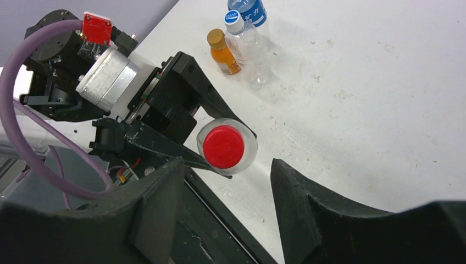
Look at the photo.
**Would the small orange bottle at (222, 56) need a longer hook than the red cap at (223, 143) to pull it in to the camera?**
yes

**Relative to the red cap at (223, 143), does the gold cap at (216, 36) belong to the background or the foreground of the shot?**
the background

